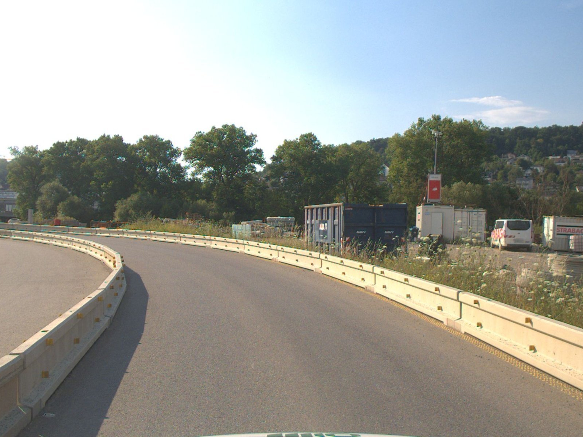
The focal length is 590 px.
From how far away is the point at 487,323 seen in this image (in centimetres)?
749

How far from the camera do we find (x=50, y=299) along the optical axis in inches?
441

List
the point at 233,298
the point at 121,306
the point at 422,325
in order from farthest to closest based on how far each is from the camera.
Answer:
the point at 233,298
the point at 121,306
the point at 422,325

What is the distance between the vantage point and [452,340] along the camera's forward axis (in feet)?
24.1

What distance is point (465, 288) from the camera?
31.7 feet

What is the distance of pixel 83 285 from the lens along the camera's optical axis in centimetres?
1335

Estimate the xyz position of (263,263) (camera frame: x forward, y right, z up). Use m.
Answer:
(18.80, -0.91, -1.38)

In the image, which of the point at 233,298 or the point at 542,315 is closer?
the point at 542,315

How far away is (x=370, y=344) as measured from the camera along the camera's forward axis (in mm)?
7156

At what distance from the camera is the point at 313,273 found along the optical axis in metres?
15.8

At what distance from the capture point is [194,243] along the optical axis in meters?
29.0

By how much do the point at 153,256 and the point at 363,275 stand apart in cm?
1111

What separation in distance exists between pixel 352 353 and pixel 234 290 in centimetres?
597

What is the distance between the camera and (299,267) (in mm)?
17498

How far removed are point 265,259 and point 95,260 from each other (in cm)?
606

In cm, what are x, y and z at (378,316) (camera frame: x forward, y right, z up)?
(916, 134, -145)

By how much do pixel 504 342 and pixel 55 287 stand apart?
389 inches

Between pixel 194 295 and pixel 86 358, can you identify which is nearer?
pixel 86 358

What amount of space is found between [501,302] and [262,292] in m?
5.14

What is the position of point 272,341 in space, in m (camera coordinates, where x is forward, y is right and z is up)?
(7.26, -0.23, -1.45)

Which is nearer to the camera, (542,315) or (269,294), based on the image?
(542,315)

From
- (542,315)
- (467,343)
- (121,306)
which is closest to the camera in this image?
(542,315)

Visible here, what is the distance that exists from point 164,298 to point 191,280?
306 cm
